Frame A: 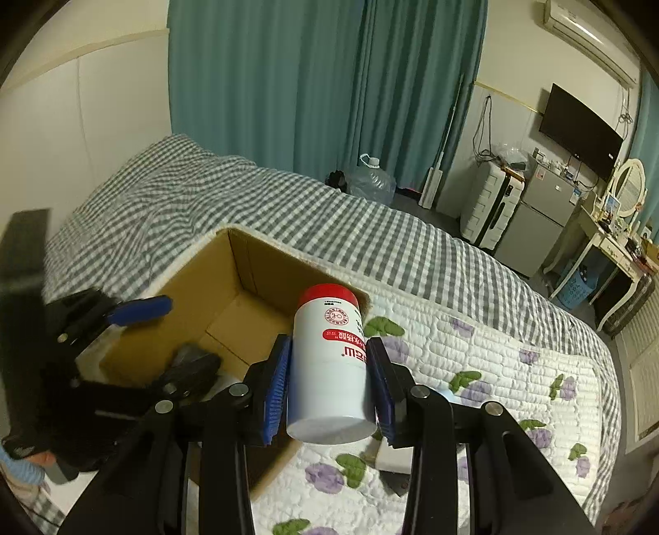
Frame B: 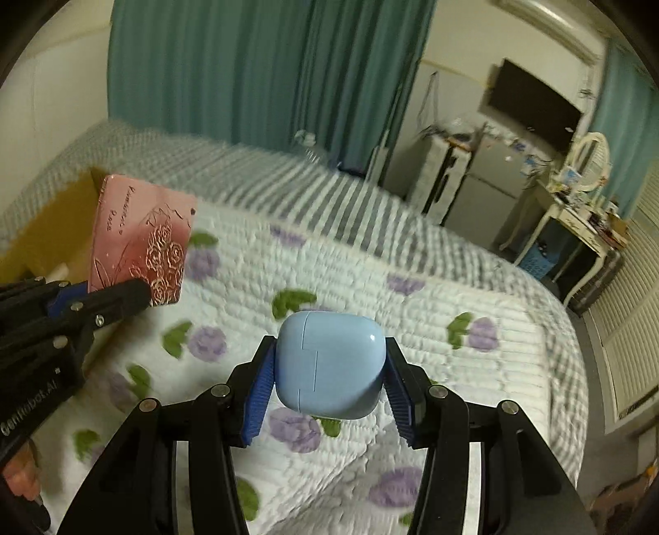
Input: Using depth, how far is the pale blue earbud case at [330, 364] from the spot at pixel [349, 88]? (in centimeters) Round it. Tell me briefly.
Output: It comes to 213 cm.
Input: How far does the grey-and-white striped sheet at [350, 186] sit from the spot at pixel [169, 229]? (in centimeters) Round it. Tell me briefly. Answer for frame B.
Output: Looks like 32 cm.
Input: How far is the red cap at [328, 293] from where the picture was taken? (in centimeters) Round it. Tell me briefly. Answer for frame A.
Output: It's 12 cm away.
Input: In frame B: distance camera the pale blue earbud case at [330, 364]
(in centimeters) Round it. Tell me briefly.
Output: It's roughly 9 cm from the lens.
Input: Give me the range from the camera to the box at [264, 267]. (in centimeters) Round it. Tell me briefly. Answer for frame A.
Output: Roughly 29 cm from the viewpoint.
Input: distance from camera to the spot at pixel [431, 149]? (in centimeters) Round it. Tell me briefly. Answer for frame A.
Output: Roughly 174 cm from the viewpoint.
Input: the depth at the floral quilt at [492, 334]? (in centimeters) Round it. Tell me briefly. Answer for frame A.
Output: Approximately 30 cm.
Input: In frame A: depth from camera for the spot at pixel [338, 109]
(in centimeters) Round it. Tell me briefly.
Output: Depth: 165 cm.
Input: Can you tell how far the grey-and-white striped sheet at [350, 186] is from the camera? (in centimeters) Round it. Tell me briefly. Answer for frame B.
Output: Its depth is about 40 cm.
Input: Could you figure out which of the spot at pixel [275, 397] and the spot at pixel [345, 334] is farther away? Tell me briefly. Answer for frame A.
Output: The spot at pixel [345, 334] is the farther one.
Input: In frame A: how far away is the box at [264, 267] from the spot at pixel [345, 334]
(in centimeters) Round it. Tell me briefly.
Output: 21 cm
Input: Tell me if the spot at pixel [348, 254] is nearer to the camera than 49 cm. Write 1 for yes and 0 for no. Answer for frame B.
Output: 1
